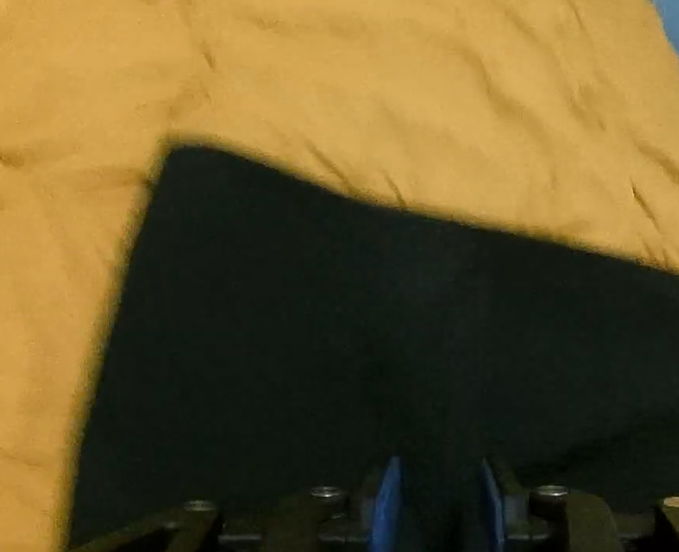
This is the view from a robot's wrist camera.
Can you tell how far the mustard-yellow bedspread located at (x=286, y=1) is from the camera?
I'd estimate 15.5 inches.

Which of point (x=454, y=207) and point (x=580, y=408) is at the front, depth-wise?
It's point (x=580, y=408).

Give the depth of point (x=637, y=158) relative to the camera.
About 18.5 inches from the camera.

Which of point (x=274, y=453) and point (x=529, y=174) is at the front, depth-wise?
Point (x=274, y=453).

